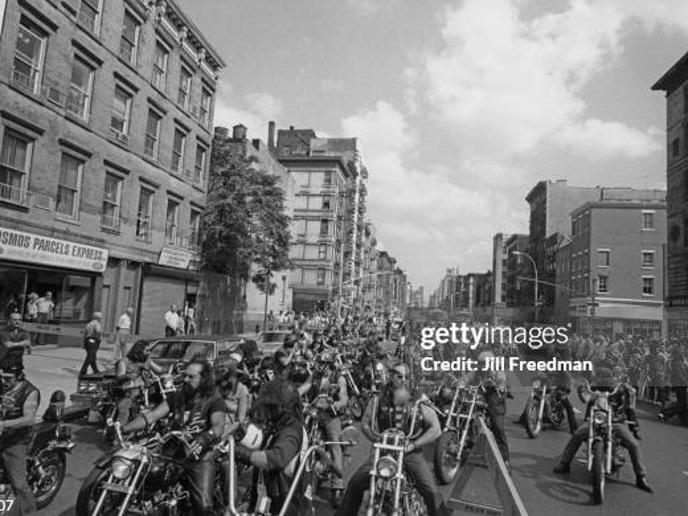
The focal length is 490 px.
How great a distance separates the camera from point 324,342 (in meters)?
17.1

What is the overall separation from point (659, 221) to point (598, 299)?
10424 millimetres

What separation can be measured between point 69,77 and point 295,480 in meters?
18.7

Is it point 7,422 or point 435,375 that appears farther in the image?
point 435,375

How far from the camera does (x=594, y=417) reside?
7207 mm

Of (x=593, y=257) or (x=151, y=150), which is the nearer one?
(x=151, y=150)

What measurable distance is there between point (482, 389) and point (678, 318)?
1502 inches

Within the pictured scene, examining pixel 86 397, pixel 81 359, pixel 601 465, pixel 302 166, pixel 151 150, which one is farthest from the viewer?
pixel 302 166

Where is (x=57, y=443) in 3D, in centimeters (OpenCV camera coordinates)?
(-334, 217, 561)

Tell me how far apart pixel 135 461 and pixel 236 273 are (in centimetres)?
2900

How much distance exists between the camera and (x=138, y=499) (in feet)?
14.6

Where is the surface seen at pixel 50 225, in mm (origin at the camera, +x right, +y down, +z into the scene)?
(-10457, -1156, 17150)

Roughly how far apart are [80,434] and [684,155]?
153 ft

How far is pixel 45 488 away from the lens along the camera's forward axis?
5579 mm

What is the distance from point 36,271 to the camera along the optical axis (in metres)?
16.8

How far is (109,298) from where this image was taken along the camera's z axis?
67.9ft

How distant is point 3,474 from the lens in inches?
192

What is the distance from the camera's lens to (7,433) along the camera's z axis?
465 centimetres

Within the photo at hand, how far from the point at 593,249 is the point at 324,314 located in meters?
30.0

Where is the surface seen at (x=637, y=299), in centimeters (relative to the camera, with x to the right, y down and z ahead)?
(3076, 438, 5210)

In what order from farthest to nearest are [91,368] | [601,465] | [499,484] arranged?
[91,368]
[601,465]
[499,484]

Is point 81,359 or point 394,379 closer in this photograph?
point 394,379

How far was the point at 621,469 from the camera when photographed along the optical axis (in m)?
8.28
